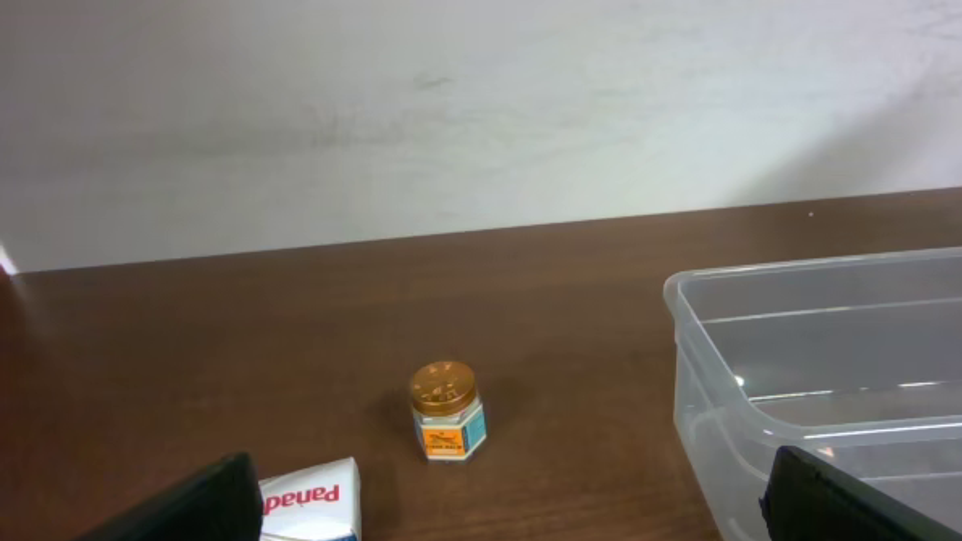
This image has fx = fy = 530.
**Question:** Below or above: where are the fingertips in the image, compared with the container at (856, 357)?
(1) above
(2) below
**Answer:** 2

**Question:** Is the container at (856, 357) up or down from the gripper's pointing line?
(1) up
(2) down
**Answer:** 2

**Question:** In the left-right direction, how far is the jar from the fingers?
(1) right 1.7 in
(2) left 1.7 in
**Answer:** 2

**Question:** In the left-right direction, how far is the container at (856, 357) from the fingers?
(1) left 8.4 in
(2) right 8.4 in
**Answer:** 2

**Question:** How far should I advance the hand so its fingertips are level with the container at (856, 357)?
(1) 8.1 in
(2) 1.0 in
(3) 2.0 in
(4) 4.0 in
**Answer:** 1

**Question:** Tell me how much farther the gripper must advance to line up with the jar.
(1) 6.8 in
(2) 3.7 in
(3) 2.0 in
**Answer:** 1

